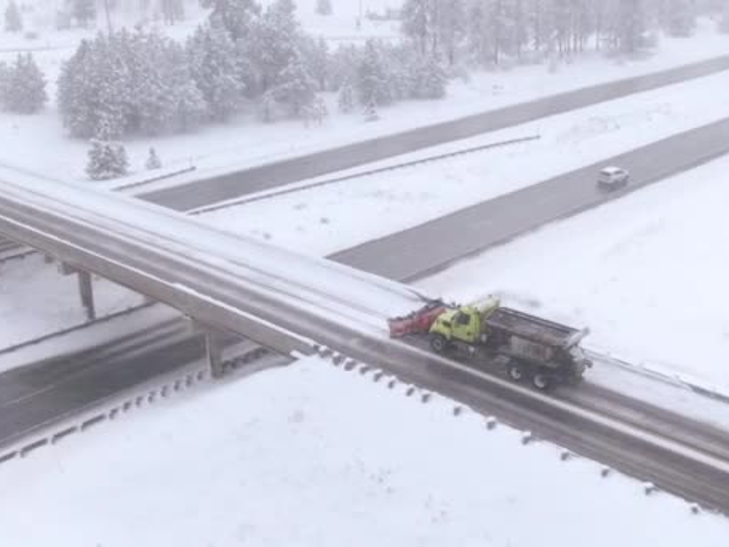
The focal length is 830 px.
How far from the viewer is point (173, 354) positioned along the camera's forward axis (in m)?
40.0

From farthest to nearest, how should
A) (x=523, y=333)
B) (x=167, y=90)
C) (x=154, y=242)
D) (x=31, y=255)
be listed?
(x=167, y=90) > (x=31, y=255) > (x=154, y=242) > (x=523, y=333)

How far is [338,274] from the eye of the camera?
38.5m

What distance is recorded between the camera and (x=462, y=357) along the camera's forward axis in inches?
1207

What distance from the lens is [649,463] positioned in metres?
24.8

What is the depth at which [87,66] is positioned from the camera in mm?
77356

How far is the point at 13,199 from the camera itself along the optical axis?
50.2 m

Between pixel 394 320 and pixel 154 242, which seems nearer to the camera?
pixel 394 320

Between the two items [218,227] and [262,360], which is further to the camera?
[218,227]

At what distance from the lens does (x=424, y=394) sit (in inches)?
1082

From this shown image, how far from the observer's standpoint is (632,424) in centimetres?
2675

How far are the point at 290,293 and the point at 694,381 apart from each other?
16938 millimetres

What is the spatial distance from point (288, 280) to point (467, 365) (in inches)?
425

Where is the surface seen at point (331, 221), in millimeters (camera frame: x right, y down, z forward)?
(-2125, -3360, 53599)

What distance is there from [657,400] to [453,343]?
7.30 meters

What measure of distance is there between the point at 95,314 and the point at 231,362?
35.6 feet

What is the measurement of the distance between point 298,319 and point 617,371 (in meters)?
12.5

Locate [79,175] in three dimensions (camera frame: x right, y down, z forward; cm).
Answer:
(-2348, -809, 6783)

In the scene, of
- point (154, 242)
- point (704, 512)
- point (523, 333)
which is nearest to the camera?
point (704, 512)

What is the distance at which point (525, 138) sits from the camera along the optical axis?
74545 mm

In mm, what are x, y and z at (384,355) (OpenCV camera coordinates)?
(740, 3059, 30796)

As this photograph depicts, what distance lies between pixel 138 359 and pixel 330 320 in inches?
454
